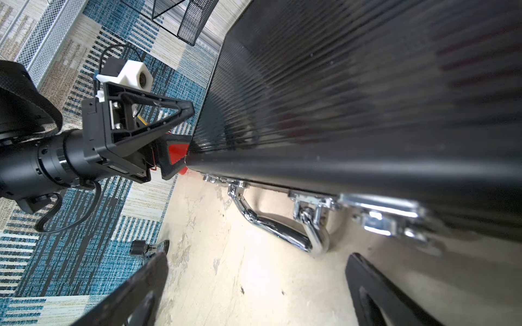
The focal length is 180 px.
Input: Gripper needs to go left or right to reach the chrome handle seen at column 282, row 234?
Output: right
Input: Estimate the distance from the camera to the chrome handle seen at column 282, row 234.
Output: 5.9 inches
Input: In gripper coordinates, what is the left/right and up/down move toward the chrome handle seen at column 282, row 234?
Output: right 0.7 inches; down 1.1 inches
